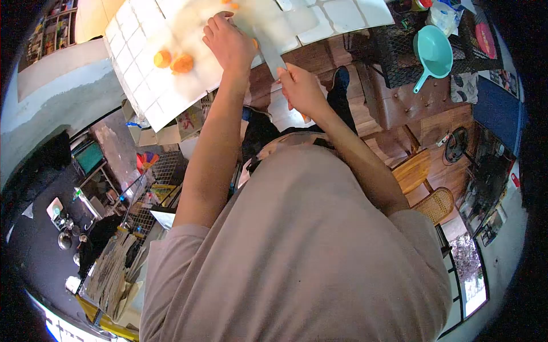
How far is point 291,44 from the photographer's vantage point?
29.7 centimetres

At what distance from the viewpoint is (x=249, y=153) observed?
0.634m

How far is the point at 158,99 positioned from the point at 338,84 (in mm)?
1094

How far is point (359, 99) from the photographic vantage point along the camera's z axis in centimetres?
105.4

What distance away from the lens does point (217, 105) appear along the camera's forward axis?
0.988ft

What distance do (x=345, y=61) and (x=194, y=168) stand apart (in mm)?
1186

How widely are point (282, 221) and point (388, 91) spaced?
930 mm

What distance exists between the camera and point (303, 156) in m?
0.315

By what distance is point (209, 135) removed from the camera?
29.5 cm

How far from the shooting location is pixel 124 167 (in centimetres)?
200.7

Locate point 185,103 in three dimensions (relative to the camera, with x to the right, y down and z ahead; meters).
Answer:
(-0.211, -0.171, 0.409)

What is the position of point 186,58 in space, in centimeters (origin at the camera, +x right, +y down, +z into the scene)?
(-18.2, -25.2, 31.7)

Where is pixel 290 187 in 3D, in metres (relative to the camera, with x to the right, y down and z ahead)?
(0.036, 0.028, 0.250)

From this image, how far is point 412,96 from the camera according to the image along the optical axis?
646 millimetres

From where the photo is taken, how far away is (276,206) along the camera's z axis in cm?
22.6
